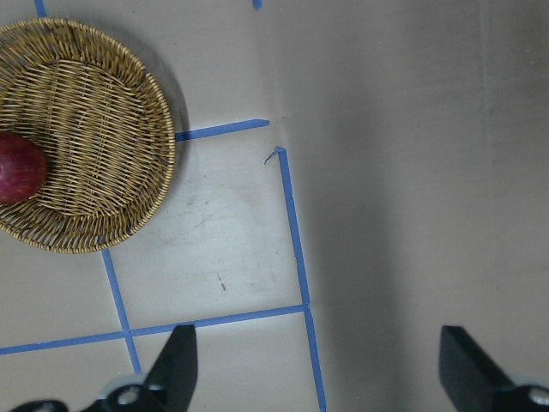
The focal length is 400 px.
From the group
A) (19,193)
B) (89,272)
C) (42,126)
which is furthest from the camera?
(89,272)

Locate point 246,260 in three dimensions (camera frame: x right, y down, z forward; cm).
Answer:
(-4.3, 6.7, 49.1)

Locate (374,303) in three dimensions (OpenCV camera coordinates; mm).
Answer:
(116, 122, 503)

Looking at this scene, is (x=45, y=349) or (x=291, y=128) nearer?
(x=291, y=128)

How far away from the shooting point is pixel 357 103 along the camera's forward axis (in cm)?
44.8

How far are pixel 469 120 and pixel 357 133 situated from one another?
127mm

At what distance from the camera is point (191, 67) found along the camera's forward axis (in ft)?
1.440

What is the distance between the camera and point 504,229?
1.595ft

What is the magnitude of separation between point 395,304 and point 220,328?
22.3 cm

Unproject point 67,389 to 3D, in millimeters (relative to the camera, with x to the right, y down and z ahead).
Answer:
(-289, 246, 536)

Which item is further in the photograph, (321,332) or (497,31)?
(321,332)

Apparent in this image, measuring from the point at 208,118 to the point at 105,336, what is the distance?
312 mm

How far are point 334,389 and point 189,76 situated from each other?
1.412ft

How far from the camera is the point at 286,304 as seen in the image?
0.502m

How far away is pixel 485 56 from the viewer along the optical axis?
0.434 meters

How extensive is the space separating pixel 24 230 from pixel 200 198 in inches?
7.89

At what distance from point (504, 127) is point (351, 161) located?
178 mm

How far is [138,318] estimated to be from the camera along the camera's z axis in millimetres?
510

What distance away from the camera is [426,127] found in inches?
17.86

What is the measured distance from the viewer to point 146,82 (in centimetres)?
41.4

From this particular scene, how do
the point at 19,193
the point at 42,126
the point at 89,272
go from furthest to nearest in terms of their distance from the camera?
1. the point at 89,272
2. the point at 42,126
3. the point at 19,193

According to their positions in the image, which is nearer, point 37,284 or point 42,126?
point 42,126

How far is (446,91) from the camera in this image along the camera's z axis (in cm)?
44.4
